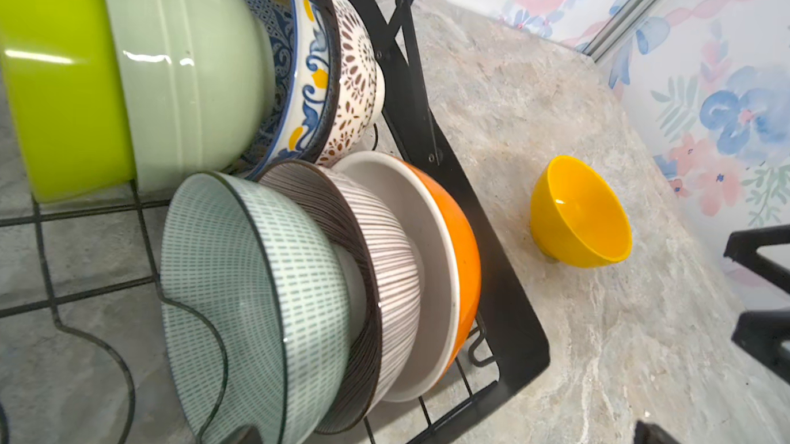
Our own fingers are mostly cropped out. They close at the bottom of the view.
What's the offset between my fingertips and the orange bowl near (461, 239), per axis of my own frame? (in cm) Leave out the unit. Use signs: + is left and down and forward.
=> -0.4, -0.4, +8.5
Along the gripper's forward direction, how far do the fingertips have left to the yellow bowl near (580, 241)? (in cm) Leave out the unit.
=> 22.2
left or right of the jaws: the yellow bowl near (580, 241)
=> right
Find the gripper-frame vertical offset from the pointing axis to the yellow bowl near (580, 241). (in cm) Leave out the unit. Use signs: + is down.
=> +7.5
